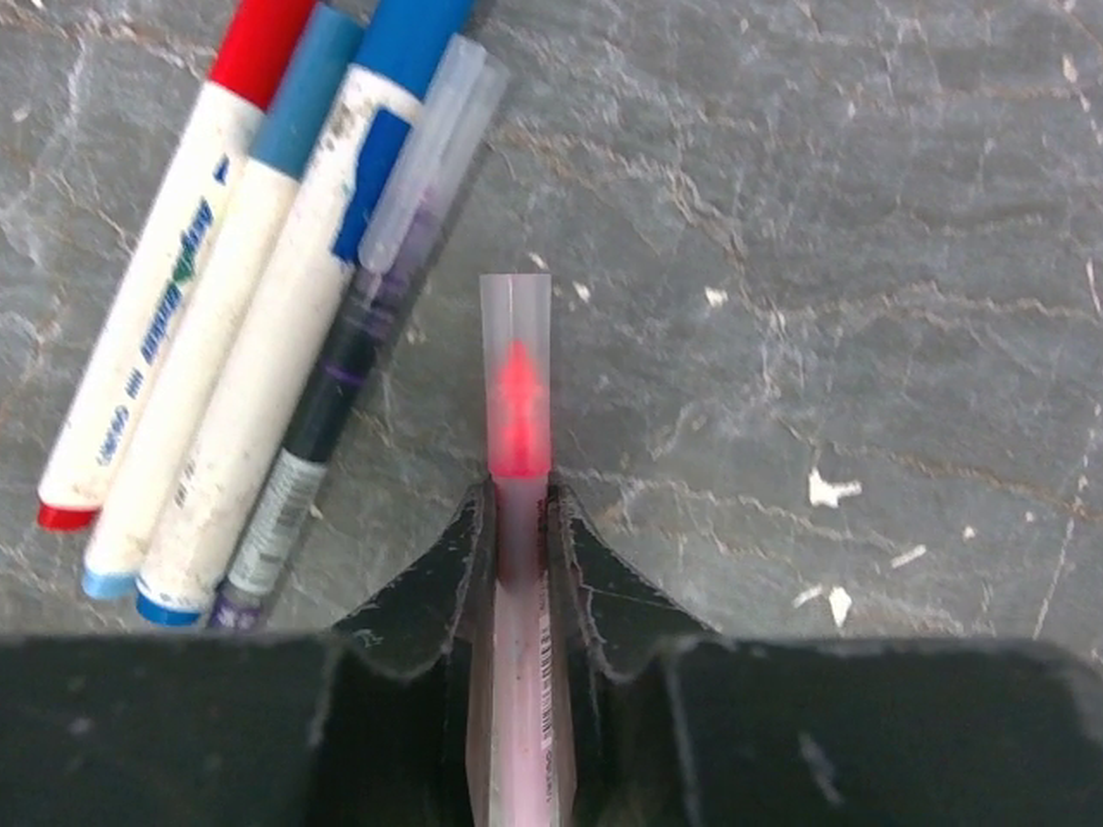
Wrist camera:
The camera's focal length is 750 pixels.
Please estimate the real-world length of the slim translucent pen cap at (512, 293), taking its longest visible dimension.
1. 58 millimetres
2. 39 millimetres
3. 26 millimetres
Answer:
2.
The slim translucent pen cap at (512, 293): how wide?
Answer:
12 millimetres
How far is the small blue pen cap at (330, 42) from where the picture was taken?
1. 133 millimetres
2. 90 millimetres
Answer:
1.
